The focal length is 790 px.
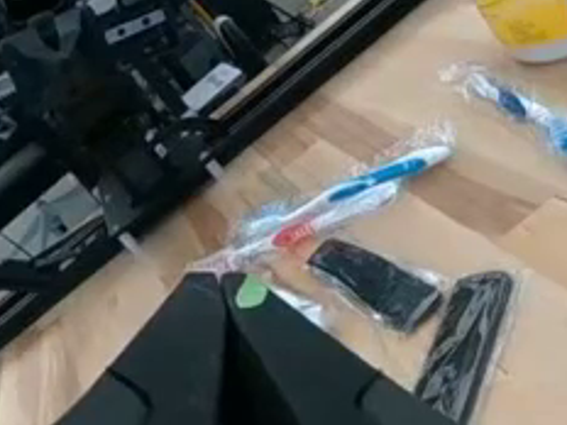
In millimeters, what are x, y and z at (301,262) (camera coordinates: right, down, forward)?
(10, 32, 526)

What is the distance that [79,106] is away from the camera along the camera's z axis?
0.714 m

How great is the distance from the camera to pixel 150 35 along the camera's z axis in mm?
597

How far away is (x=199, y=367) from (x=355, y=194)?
47.1 centimetres

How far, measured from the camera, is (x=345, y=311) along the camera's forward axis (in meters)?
0.453

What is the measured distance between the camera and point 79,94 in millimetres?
710

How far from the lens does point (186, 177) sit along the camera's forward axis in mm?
750

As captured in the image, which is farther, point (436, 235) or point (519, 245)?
point (436, 235)

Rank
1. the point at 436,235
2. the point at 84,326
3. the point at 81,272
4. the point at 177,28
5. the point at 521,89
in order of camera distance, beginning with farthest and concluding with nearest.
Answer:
1. the point at 81,272
2. the point at 84,326
3. the point at 177,28
4. the point at 521,89
5. the point at 436,235

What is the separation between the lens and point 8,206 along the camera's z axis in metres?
1.118

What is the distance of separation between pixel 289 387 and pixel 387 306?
1.197 feet

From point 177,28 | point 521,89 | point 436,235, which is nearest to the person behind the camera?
point 436,235

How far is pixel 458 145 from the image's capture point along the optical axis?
0.521 m

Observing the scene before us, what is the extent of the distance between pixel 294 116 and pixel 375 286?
32.9 cm

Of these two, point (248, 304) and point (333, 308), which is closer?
point (248, 304)

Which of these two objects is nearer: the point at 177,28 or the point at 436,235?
the point at 436,235

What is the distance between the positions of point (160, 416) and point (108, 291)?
0.644 m

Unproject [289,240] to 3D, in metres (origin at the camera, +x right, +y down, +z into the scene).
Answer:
(0.002, 0.019, 0.553)

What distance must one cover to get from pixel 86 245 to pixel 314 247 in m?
0.311

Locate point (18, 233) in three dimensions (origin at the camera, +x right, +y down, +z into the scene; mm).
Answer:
(-379, 31, 1098)

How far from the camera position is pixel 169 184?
0.750m

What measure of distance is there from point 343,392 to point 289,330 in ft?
0.050

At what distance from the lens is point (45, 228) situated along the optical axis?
3.339 ft
